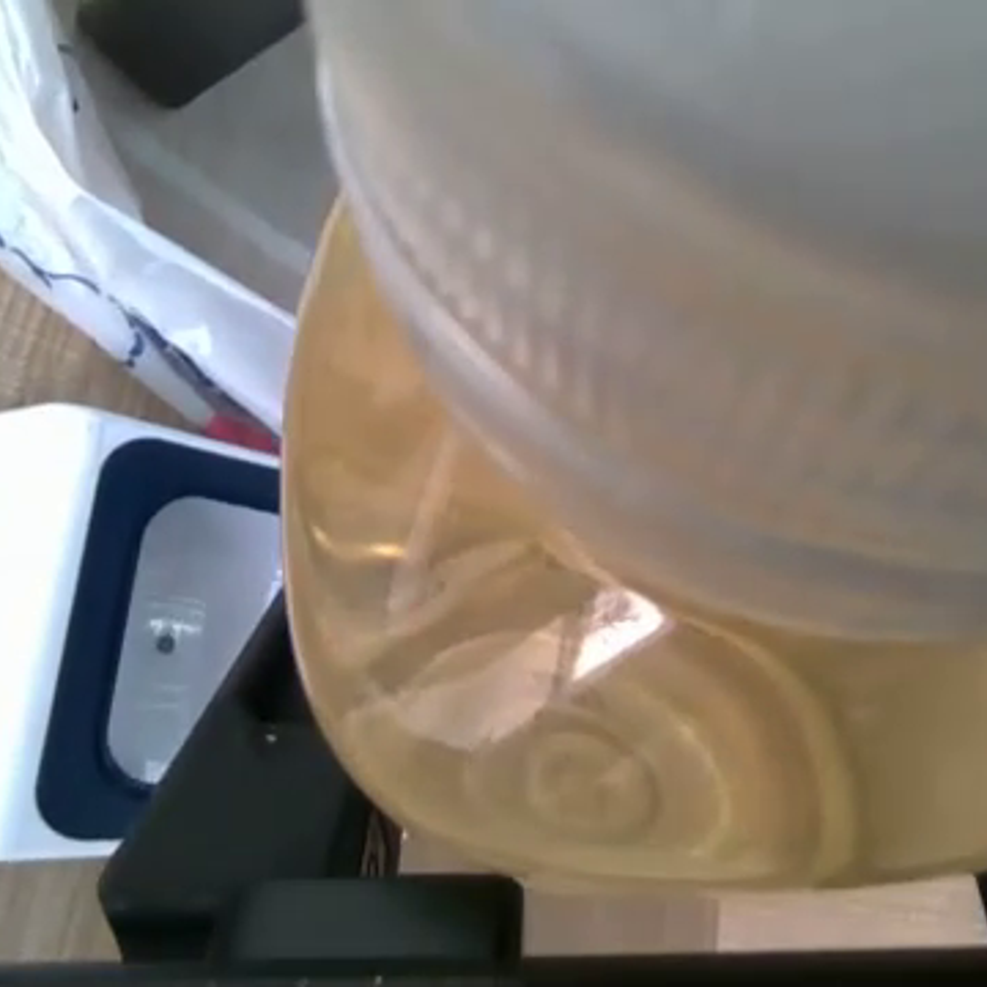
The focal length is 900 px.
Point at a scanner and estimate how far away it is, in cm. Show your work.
Position in the image: (113, 645)
Edge pixels: (19, 859), (134, 421)
Apparent size = √((134 - 19)² + (859 - 421)²) = 453 px
True size ≈ 9.4 cm
Depth = focal length · true size / apparent size = 900 · 9.4 / 453 = 18.7 cm
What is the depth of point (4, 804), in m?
0.179
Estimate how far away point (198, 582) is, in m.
0.213
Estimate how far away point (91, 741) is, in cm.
19.1
